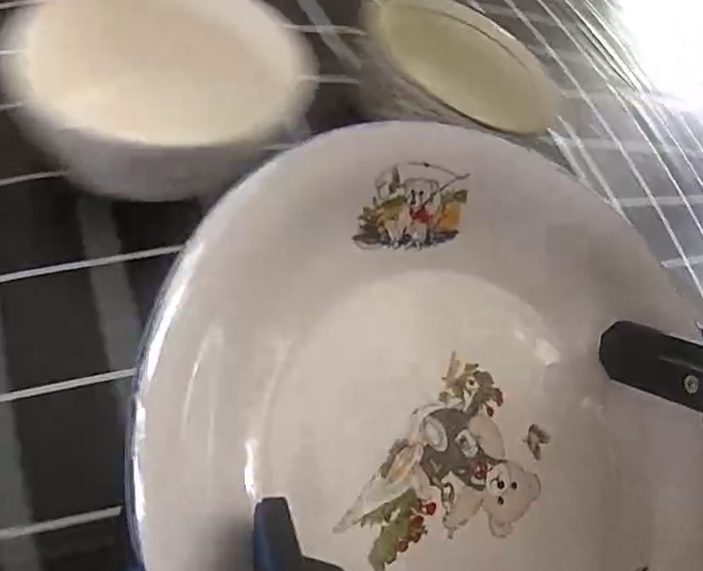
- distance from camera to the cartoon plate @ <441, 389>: 152 millimeters.
